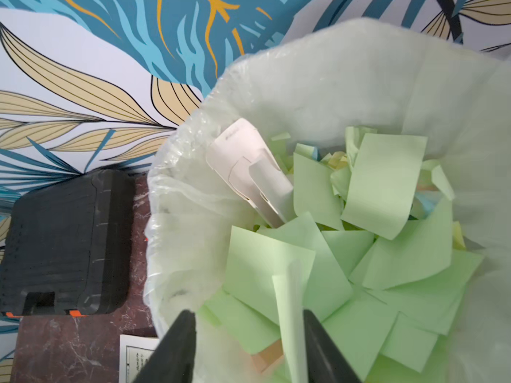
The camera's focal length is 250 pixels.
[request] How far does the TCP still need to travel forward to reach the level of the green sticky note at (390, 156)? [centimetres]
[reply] 12.1 centimetres.
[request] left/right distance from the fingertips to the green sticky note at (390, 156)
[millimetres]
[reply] 114 millimetres right.
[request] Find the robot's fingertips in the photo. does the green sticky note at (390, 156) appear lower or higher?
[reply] Higher.
